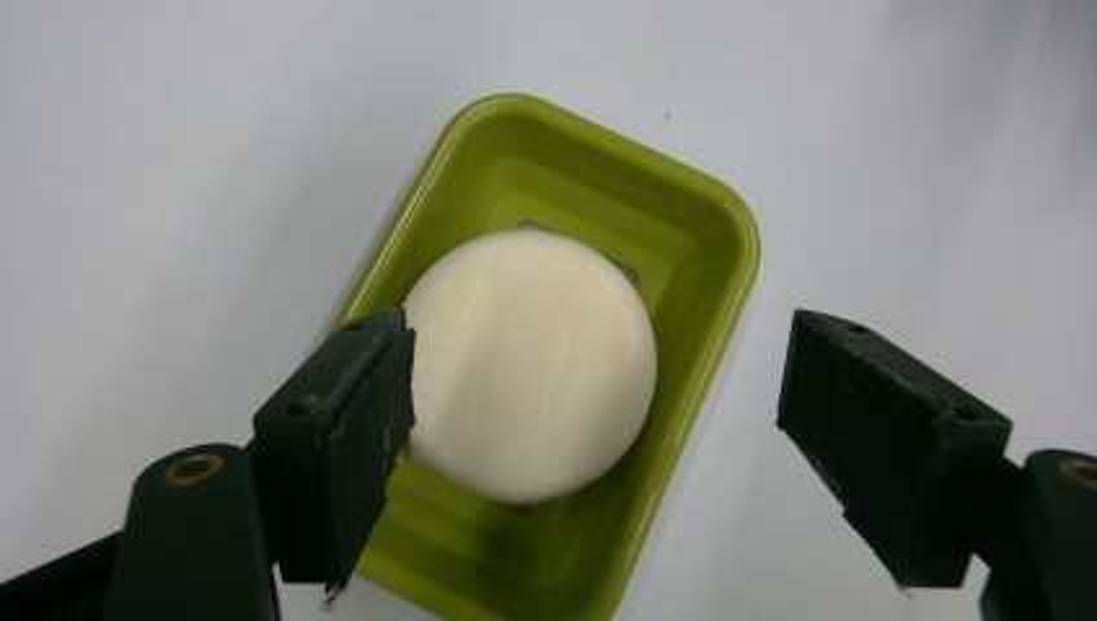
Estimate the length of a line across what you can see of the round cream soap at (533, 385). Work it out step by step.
Physical size: about 6.4 cm
Edges: (525, 228), (539, 499)
Size in pixels = sqrt((539 - 525)^2 + (499 - 228)^2) = 271 px
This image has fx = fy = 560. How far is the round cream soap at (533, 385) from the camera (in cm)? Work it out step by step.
Depth = focal length * physical size / size in pixels = 560 * 6.4 / 271 = 13.2 cm
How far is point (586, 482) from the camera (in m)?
0.13
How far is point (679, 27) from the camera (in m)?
0.21
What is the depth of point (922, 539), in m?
0.07
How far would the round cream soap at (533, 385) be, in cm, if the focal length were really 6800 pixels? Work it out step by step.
Depth = focal length * physical size / size in pixels = 6800 * 6.4 / 271 = 160.6 cm
